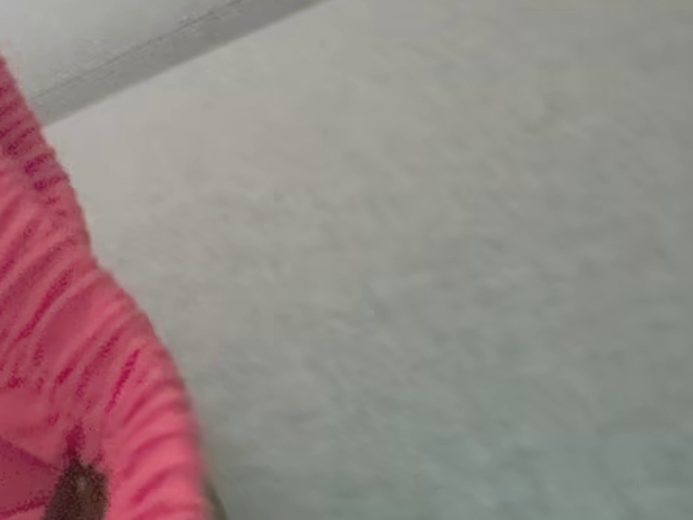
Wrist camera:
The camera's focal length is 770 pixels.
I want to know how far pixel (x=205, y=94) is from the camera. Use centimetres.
27.3 cm from the camera.

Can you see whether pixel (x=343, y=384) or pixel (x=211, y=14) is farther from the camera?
That's pixel (x=211, y=14).

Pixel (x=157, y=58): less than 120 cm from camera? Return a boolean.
True

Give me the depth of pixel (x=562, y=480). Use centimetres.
12.5 cm or so.

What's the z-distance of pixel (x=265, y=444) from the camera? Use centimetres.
The depth is 13.9 cm.

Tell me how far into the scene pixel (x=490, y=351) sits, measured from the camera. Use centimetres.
It's about 14.7 cm away.

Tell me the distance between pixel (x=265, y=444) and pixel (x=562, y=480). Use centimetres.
They're about 4.8 cm apart.

